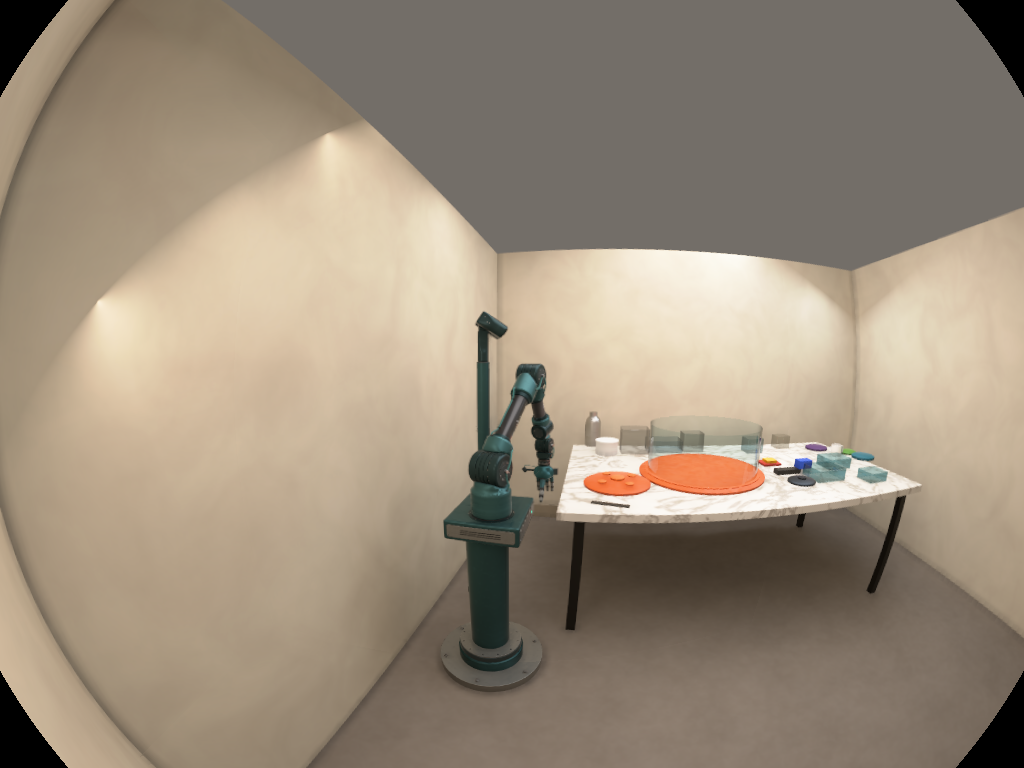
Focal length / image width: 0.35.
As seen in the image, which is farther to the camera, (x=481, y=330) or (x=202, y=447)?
(x=481, y=330)

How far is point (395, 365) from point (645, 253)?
7.554 feet

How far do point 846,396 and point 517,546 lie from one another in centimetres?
342.5

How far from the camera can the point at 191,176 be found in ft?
1.50

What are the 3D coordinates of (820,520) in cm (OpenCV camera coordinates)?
(280.8, 124.2, 218.0)

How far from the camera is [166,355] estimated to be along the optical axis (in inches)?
18.95

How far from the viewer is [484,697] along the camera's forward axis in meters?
1.07

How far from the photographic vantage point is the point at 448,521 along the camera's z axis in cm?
120.8

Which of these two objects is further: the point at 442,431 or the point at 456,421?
the point at 456,421

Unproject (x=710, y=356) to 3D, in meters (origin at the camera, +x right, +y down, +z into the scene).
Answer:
(1.666, -0.231, 2.645)

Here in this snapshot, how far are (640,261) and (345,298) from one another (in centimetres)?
243.8

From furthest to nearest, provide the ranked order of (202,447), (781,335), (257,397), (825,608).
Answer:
(781,335)
(825,608)
(257,397)
(202,447)

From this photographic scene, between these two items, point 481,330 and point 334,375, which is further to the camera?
point 481,330

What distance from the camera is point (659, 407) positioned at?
109.05 inches

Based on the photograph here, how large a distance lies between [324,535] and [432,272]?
135.5 centimetres

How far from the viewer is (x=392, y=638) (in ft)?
4.18

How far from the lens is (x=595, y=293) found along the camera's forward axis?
2.83 m

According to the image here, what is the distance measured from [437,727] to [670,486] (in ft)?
5.07

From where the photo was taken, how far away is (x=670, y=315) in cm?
270.4

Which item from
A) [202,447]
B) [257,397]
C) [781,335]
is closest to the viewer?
[202,447]

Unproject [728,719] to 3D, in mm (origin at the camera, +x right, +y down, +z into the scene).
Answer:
(858, 1329, 749)

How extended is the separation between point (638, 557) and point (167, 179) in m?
2.96

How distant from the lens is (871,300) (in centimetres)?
196.2
